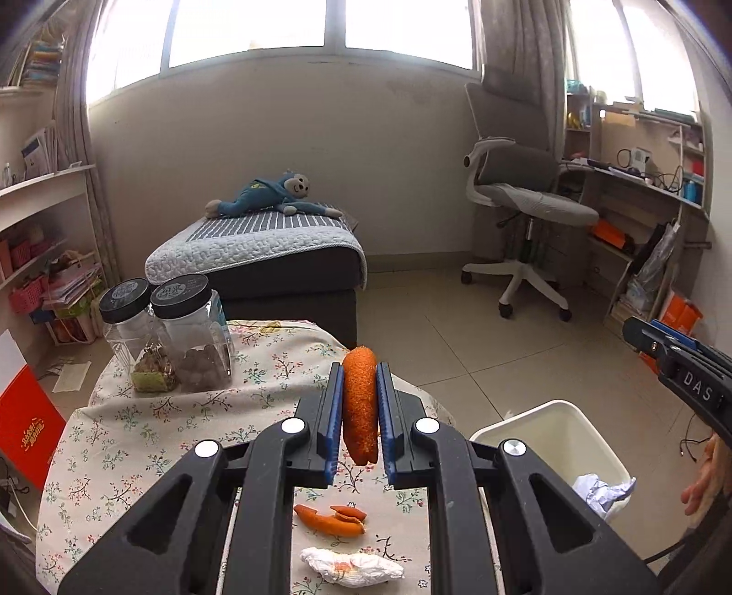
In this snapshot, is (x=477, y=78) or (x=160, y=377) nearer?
(x=160, y=377)

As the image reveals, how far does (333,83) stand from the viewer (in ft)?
3.022

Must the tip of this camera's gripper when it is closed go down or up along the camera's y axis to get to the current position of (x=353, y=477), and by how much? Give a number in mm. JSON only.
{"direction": "down", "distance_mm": 159}

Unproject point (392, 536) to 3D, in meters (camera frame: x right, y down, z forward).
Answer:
(0.032, 0.233, 0.209)

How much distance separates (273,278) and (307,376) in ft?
1.018

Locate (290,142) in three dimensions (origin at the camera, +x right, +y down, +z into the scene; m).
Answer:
(-0.292, -0.668, 1.015)

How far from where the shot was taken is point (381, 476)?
27.4 cm

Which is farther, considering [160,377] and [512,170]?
[512,170]

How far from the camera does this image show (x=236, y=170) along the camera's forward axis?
1015mm

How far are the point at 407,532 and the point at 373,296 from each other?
1009 mm

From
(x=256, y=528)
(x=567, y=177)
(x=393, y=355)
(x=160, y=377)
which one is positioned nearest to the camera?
(x=256, y=528)

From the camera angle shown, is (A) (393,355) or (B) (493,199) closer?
(A) (393,355)

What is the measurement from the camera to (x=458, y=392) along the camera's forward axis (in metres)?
0.722

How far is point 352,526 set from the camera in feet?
0.681

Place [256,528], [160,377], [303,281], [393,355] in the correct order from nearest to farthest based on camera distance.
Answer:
[256,528], [160,377], [303,281], [393,355]

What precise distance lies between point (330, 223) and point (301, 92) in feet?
2.331

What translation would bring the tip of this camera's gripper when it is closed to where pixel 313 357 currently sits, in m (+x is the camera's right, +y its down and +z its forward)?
(-0.076, 0.053, 0.316)

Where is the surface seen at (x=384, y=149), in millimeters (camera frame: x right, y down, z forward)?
(104, -680, 1118)

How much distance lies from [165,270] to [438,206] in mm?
1205

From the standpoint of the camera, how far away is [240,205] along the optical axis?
0.820 metres

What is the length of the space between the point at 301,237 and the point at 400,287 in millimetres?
715

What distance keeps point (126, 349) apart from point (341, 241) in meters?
0.487

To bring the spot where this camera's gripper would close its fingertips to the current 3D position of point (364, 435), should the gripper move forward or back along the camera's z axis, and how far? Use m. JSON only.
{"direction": "back", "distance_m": 0.039}

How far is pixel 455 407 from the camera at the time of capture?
26.60 inches

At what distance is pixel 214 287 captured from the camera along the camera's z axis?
2.007ft

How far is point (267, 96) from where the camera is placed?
0.887 m

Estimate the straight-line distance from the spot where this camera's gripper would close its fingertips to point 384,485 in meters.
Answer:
0.214
